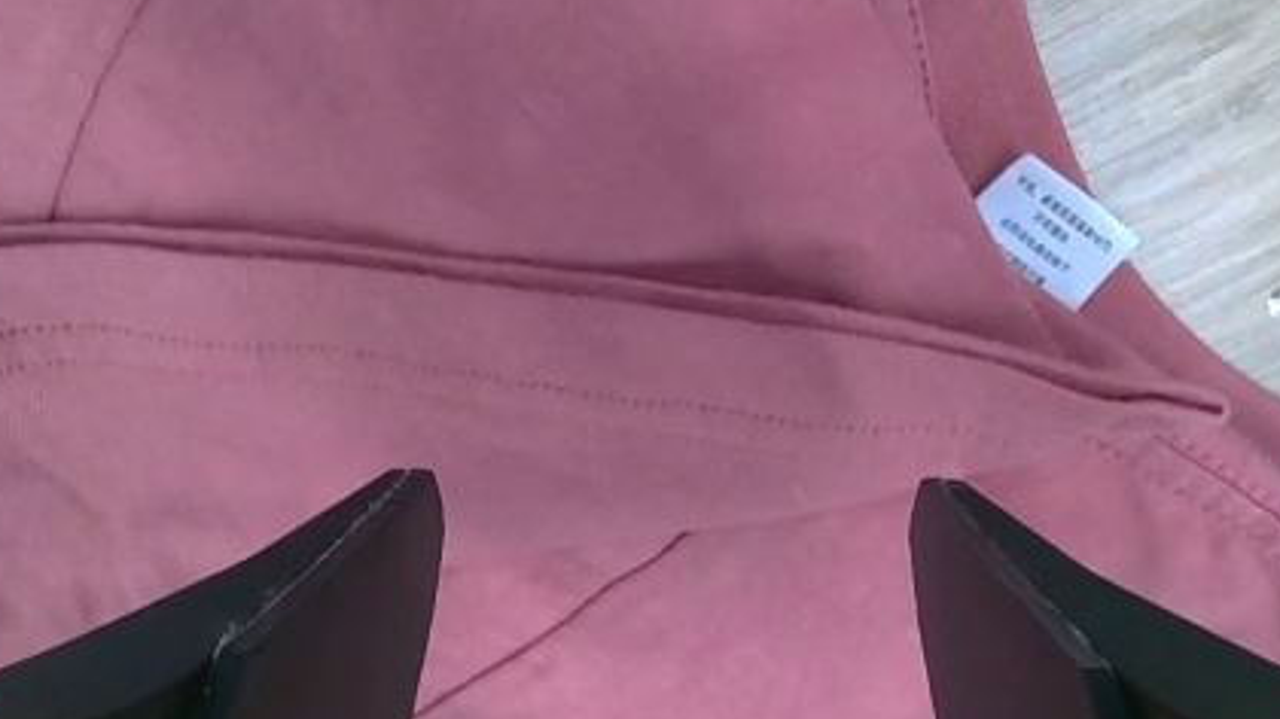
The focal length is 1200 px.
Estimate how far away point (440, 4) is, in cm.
18.5
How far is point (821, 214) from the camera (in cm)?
19.0
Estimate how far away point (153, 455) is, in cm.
21.0
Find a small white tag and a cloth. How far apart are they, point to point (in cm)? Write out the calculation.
Small white tag: at (1062, 242), depth ≈ 19.9 cm
Cloth: at (473, 59), depth ≈ 18.7 cm
Offset in the image plane ≈ 10.0 cm
Depth offset = 19.9 - 18.7 = 1.2 cm
Straight-line distance = sqrt(offset in the image plane^2 + depth offset^2) = sqrt(10.0^2 + 1.2^2) = 10.1 cm
